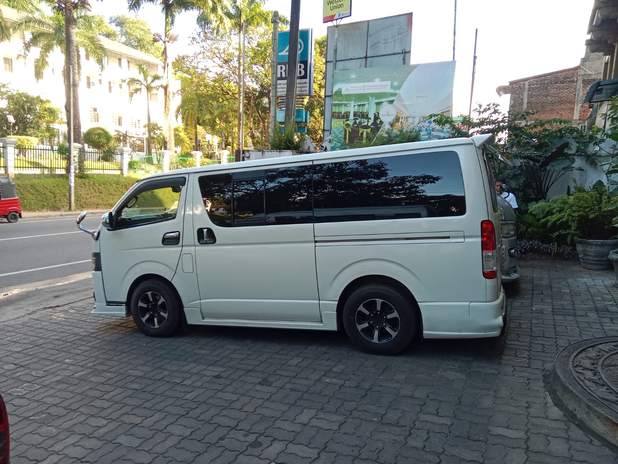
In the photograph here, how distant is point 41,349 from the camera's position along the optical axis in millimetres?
5398

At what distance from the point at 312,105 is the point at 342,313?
32966 mm

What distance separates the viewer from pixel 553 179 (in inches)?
456

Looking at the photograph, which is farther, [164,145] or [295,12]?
[164,145]

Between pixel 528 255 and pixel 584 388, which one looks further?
pixel 528 255

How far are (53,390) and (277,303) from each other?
2223mm

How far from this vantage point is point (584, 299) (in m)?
6.72

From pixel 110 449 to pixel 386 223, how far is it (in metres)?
2.93

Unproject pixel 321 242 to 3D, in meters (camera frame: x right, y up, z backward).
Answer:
(0.12, -0.10, -4.82)

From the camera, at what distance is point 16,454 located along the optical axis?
3234 mm

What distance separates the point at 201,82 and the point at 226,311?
116ft

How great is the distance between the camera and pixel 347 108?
62.1 feet

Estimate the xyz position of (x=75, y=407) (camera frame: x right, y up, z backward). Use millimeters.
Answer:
(-1923, -1442, -3912)

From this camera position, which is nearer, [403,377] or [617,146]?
[403,377]

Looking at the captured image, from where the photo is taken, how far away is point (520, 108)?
33.7m

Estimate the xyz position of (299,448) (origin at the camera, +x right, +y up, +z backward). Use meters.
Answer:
(-0.06, -1.45, -3.18)

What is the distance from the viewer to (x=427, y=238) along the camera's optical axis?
442 cm

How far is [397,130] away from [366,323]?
529 inches

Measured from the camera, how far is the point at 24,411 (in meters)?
3.87

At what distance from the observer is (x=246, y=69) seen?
36.6 metres

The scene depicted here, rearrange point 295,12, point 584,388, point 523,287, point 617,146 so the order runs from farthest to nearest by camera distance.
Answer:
1. point 295,12
2. point 617,146
3. point 523,287
4. point 584,388

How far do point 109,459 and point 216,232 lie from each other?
2.62 m

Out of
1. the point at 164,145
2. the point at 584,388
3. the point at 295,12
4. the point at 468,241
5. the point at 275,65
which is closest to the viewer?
the point at 584,388
